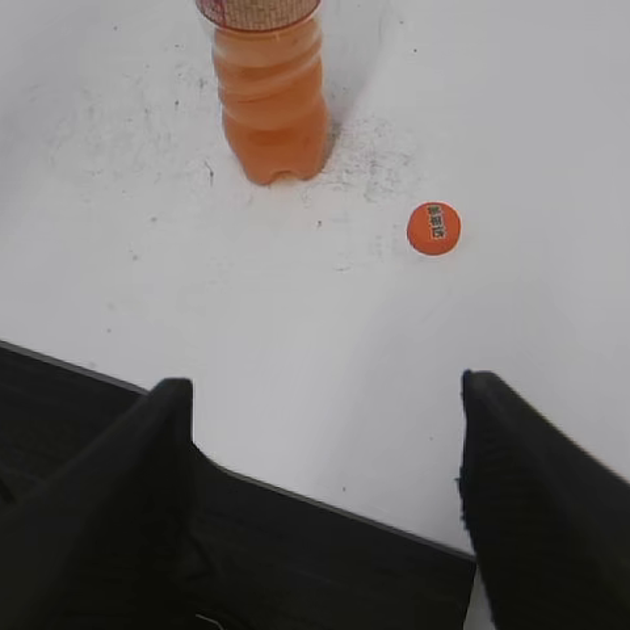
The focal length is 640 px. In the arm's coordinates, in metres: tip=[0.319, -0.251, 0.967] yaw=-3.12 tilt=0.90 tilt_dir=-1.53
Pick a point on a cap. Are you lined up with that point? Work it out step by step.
Cap: at (433, 226)
Going straight down, the gripper lands at: (335, 549)
Error right in the picture ≈ 0.057 m
Error up in the picture ≈ 0.156 m
Picture right, in the arm's axes = (cos(yaw), sin(yaw)) = (cos(-3.12), sin(-3.12)) = (-1.000, -0.022)
Picture up, in the arm's axes = (-sin(yaw), cos(yaw)) = (0.022, -1.000)
Move = error right × picture right + error up × picture up = 0.057 × (-1.000, -0.022) + 0.156 × (0.022, -1.000) = (-0.054, -0.157) m
Goal = tip + move = (0.319, -0.251) + (-0.054, -0.157) = (0.265, -0.408) m
Distance to move = √((-0.054)² + (-0.157)²) = 0.166 m
Lined up (within 0.02 m)? 0.166 ≥ 0.02, so no
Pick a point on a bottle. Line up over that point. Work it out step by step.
Bottle: at (269, 92)
Going straight down, the gripper lands at: (335, 549)
Error right in the picture ≈ -0.027 m
Error up in the picture ≈ 0.195 m
Picture right, in the arm's axes = (cos(yaw), sin(yaw)) = (cos(-3.12), sin(-3.12)) = (-1.000, -0.022)
Picture up, in the arm's axes = (-sin(yaw), cos(yaw)) = (0.022, -1.000)
Move = error right × picture right + error up × picture up = -0.027 × (-1.000, -0.022) + 0.195 × (0.022, -1.000) = (0.031, -0.194) m
Goal = tip + move = (0.319, -0.251) + (0.031, -0.194) = (0.350, -0.445) m
Distance to move = √(0.031² + (-0.194)²) = 0.196 m
Lined up before the move (within 0.02 m)? 0.196 ≥ 0.02, so no
